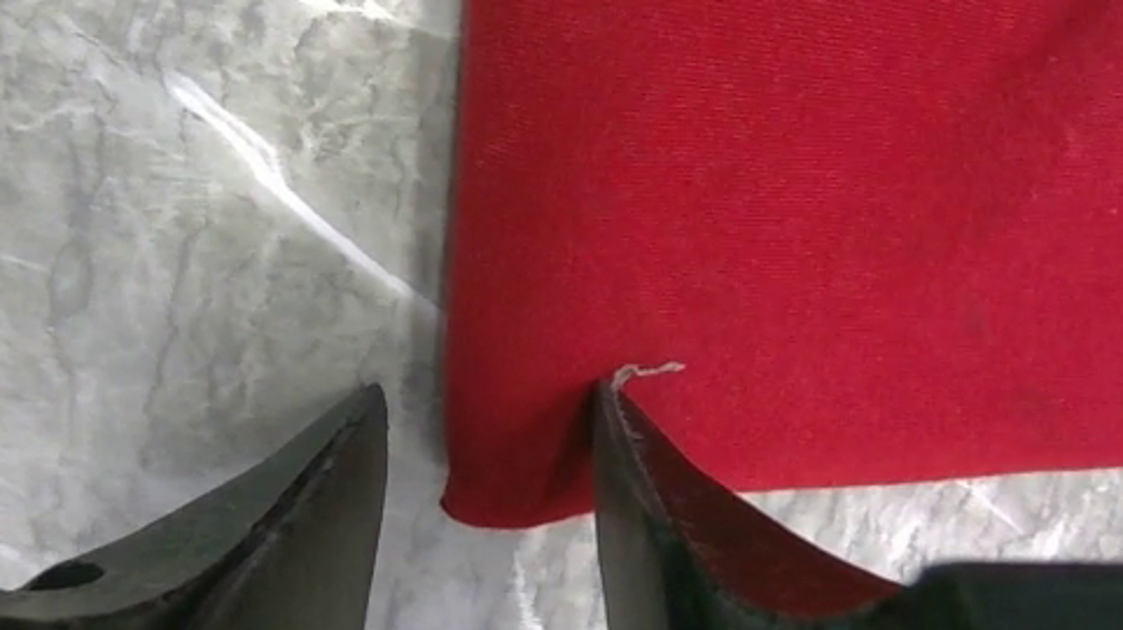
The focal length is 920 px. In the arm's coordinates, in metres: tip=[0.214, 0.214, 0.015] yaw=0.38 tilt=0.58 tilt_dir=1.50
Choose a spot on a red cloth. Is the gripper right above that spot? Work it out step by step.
Red cloth: at (855, 122)
Going straight down, the gripper lands at: (484, 407)
Offset right in the image ≈ 0.061 m
Offset up in the image ≈ 0.044 m
Image right, in the arm's axes = (cos(yaw), sin(yaw)) = (cos(0.38), sin(0.38)) = (0.929, 0.371)
Image up, in the arm's axes = (-sin(yaw), cos(yaw)) = (-0.371, 0.929)
Move = offset right × image right + offset up × image up = 0.061 × (0.929, 0.371) + 0.044 × (-0.371, 0.929) = (0.040, 0.064) m
Goal = tip + move = (0.214, 0.214) + (0.040, 0.064) = (0.254, 0.278) m
Distance to move = √(0.040² + 0.064²) = 0.075 m
Lined up (within 0.02 m)? 0.075 ≥ 0.02, so no
